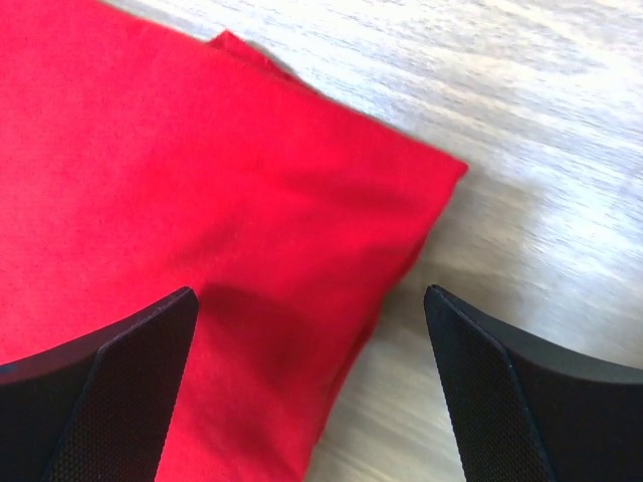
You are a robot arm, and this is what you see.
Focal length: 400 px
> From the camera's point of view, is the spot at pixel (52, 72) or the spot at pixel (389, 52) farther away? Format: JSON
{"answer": "spot at pixel (52, 72)"}
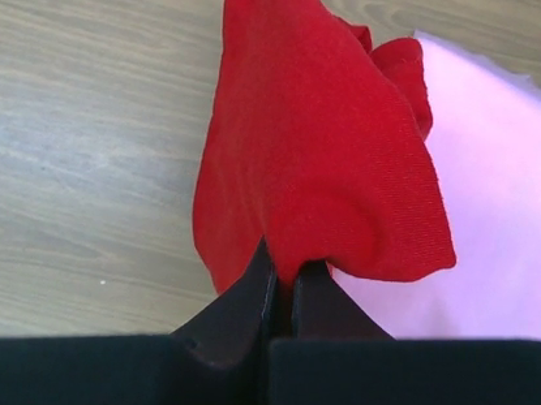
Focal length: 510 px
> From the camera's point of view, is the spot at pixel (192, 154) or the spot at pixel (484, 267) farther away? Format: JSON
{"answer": "spot at pixel (192, 154)"}
